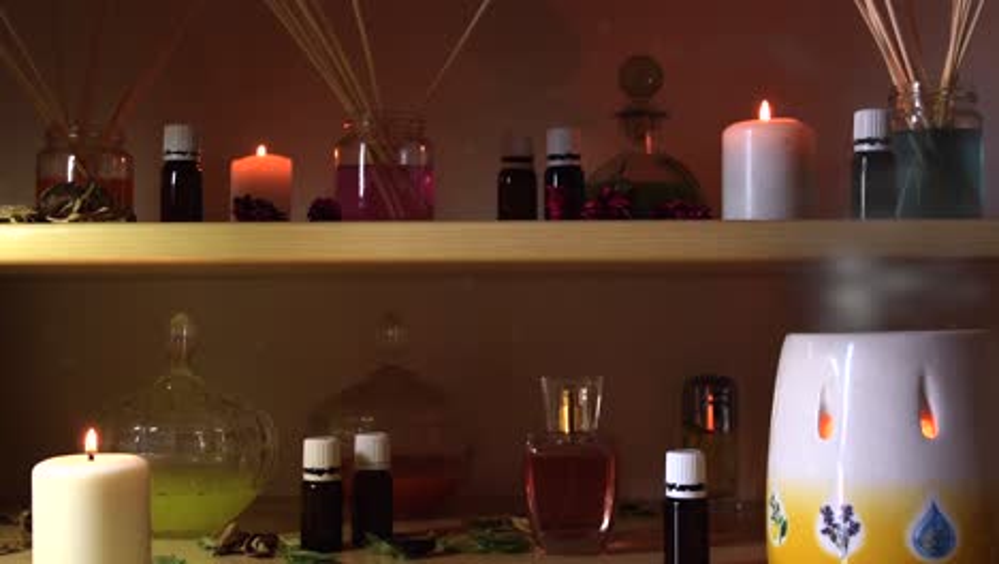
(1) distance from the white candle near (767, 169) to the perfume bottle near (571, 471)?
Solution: approximately 0.23 meters
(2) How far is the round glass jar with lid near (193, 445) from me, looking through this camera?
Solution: approximately 1.38 meters
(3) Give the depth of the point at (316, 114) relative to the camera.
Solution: approximately 1.54 meters
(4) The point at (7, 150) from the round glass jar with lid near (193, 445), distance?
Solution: approximately 0.30 meters
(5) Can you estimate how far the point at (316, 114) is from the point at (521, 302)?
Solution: approximately 0.21 meters
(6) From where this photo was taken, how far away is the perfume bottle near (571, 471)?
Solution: approximately 1.32 meters
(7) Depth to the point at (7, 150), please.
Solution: approximately 1.54 meters
